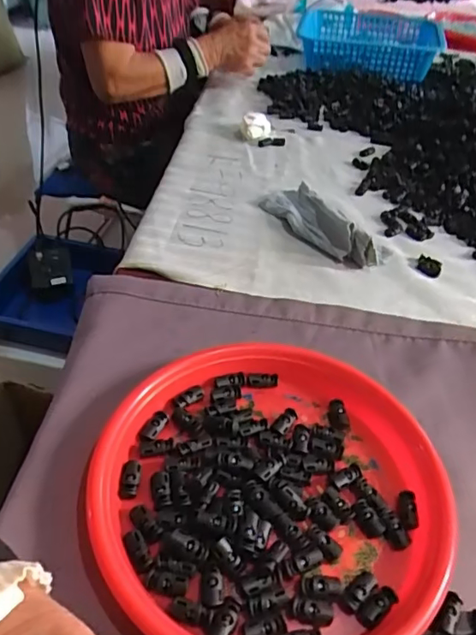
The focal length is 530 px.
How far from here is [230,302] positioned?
0.553 metres

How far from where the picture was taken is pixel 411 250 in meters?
0.657

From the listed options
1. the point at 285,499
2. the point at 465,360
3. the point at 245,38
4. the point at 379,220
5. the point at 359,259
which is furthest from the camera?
the point at 245,38

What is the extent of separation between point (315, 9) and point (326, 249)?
2.734ft

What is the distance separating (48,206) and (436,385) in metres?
0.914

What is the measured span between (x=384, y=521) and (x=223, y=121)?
702 millimetres

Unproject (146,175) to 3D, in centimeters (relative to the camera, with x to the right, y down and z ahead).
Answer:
(-18.5, -28.9, 106.7)

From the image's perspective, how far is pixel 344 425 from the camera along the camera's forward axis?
0.446 m

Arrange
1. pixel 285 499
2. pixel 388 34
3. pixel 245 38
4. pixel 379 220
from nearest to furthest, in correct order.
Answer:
pixel 285 499 < pixel 379 220 < pixel 245 38 < pixel 388 34

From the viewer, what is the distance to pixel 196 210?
688mm

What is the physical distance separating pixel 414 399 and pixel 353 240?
0.215 m

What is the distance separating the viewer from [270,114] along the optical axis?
3.187 ft

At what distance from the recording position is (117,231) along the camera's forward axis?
43.14 inches

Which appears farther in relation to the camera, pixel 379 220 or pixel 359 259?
pixel 379 220

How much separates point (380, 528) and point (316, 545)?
0.168 feet

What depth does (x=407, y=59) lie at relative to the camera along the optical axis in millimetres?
1075

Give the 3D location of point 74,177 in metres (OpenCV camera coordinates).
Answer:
(-0.347, -0.298, 1.123)

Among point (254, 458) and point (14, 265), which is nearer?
point (254, 458)

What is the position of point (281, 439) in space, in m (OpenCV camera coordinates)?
(0.035, 0.099, 0.425)

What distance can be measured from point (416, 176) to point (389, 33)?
0.636 metres

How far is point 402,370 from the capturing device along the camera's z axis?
1.669ft

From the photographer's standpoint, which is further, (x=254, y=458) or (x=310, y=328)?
(x=310, y=328)

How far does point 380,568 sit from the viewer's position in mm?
368
